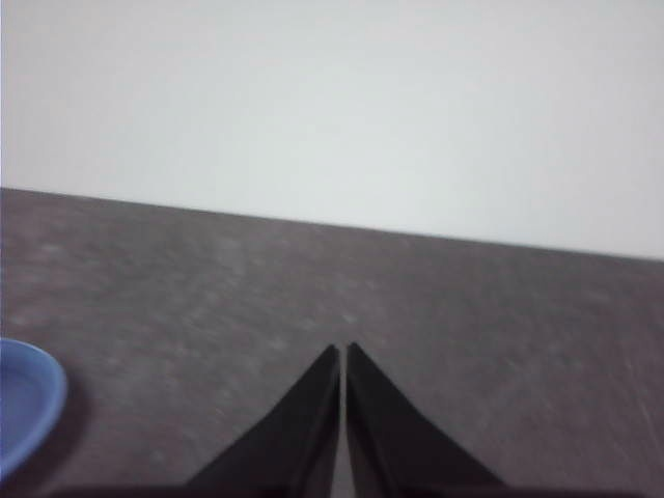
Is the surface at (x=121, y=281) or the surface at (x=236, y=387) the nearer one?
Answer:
the surface at (x=236, y=387)
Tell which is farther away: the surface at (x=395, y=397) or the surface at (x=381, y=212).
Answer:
the surface at (x=381, y=212)
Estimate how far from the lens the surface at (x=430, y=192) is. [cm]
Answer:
71.3 cm
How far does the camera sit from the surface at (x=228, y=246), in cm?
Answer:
65.1 cm
